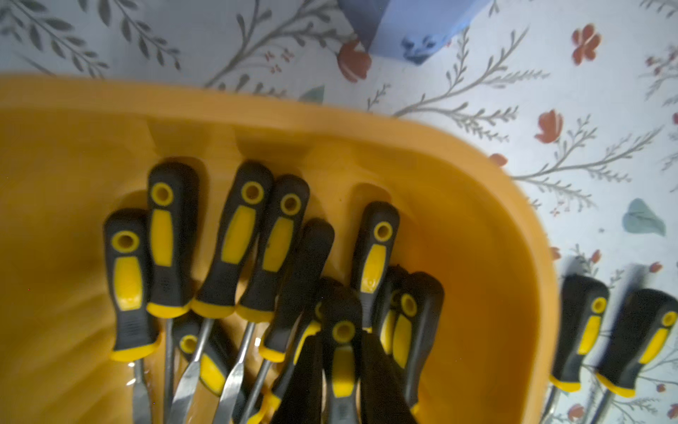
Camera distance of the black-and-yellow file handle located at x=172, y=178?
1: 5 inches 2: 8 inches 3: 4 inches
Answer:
3
